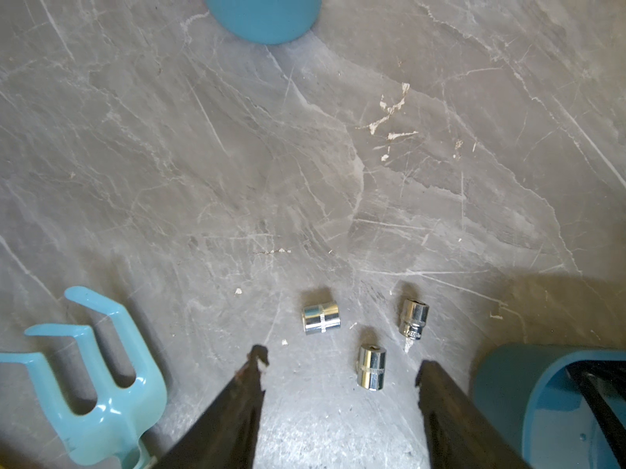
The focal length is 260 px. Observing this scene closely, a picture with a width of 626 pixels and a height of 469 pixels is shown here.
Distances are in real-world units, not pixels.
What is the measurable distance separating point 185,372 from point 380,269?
6.26 inches

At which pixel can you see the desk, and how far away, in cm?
[326, 162], 21.7 cm

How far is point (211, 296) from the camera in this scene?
0.200 metres

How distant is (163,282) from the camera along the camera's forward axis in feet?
0.653

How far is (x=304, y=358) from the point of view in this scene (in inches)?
7.91

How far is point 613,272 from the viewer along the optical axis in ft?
0.751

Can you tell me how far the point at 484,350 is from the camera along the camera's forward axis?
0.696 ft

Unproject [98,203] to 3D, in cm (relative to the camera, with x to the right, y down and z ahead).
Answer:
(-15.0, -2.1, 20.1)

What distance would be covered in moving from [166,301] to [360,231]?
152 millimetres

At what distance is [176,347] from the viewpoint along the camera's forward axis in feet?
0.643

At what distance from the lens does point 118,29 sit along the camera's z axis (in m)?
0.213

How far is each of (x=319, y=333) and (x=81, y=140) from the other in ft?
0.713

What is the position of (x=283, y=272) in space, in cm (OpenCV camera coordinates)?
(-2.1, 2.7, 20.6)

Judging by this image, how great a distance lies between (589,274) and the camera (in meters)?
0.227

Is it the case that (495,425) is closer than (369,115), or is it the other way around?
(495,425)

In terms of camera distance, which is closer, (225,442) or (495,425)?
(225,442)

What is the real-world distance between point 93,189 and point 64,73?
85mm

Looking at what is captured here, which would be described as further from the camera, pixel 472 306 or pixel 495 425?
pixel 472 306
